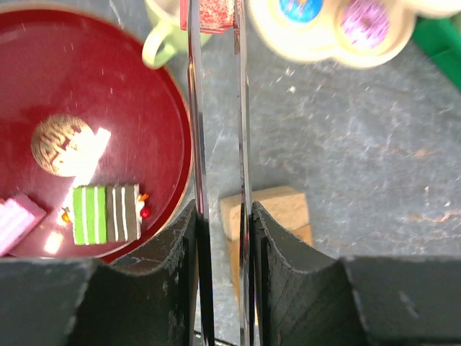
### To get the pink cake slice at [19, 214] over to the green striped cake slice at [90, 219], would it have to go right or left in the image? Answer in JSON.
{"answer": "right"}

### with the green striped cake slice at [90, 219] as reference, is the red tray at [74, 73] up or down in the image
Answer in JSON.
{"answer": "up"}

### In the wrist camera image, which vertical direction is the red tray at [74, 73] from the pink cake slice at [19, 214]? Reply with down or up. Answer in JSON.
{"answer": "up"}

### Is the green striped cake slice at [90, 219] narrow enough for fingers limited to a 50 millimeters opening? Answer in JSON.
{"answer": true}

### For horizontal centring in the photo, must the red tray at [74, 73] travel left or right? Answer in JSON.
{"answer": "right"}

